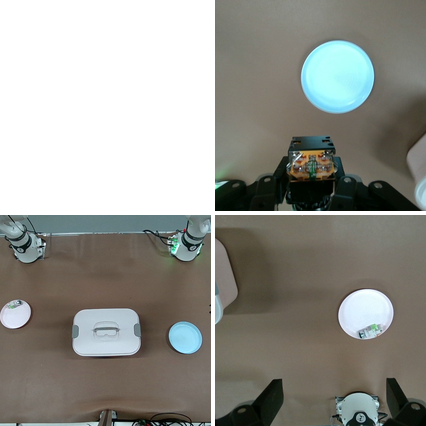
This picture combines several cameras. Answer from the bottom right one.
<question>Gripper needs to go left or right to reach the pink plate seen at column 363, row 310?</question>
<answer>right</answer>
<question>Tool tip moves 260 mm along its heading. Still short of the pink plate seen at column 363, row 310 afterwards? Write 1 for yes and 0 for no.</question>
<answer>1</answer>
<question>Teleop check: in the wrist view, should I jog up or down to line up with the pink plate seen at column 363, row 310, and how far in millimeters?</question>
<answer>34 up</answer>
